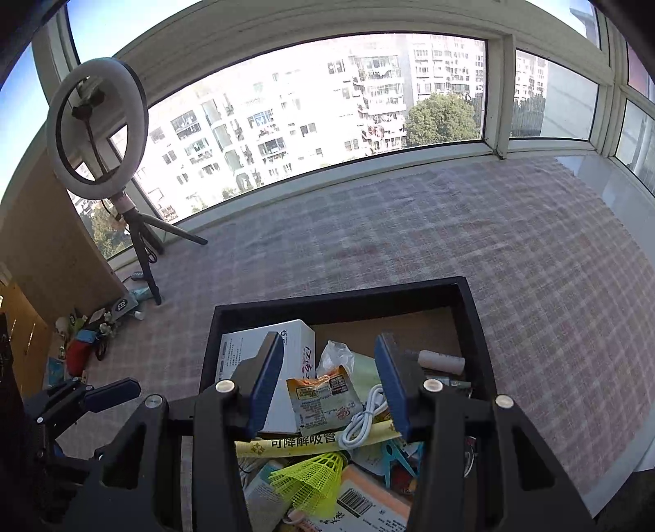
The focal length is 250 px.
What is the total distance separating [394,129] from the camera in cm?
47.2

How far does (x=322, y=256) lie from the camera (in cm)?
39.5

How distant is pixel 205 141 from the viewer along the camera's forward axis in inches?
16.23

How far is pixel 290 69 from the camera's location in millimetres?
342

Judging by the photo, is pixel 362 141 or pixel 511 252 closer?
pixel 511 252

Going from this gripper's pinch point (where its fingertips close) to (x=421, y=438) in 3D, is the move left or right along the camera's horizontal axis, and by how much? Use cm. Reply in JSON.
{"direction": "right", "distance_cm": 2.8}

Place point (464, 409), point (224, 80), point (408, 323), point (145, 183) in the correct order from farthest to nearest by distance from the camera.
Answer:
point (145, 183) → point (224, 80) → point (408, 323) → point (464, 409)

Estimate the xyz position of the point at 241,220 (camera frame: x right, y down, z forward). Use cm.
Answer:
(-18.2, -11.0, 50.4)

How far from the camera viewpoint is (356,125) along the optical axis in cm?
45.5

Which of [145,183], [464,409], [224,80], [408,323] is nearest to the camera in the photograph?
[464,409]

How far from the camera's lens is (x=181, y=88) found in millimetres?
303

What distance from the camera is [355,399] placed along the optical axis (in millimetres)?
205

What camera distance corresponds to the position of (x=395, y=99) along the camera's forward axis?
418 millimetres

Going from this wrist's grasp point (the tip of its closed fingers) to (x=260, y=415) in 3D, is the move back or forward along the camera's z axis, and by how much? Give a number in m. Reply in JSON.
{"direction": "back", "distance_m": 0.057}

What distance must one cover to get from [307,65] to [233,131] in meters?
0.192

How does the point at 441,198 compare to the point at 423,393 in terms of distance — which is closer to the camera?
the point at 423,393

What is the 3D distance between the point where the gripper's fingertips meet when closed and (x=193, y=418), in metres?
0.082

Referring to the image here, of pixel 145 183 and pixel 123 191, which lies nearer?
pixel 123 191

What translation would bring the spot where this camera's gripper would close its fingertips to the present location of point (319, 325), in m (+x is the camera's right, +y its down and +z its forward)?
(-0.011, 0.031, 0.191)

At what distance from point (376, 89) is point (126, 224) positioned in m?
0.550

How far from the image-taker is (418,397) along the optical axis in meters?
0.073

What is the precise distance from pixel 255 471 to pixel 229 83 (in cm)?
56.8

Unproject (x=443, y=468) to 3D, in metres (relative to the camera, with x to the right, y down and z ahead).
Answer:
(0.028, 0.048, 0.043)

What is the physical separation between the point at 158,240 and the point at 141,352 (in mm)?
261

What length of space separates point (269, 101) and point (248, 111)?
44mm

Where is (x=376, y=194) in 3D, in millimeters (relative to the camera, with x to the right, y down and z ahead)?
(94, -149, 463)

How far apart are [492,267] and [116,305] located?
723mm
